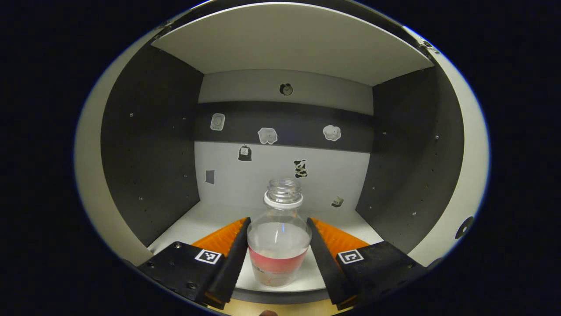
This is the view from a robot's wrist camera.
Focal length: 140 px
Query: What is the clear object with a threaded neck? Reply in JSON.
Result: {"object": "plastic bottle"}
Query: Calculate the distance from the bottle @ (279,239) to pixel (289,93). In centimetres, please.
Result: roughly 31.9 cm
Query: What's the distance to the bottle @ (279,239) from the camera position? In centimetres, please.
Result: roughly 9.5 cm
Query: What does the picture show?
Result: A fisheye view of two gripper fingers on either side of a clear object with a pinkish-red band, inside a grey and white box-like space with patches on its back wall.
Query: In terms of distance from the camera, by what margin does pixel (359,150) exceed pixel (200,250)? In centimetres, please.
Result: roughly 25.7 cm
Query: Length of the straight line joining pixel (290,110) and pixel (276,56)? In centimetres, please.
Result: roughly 14.9 cm
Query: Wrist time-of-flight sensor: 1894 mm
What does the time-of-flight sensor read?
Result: 1894 mm
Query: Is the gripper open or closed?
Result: Partly open, around an object
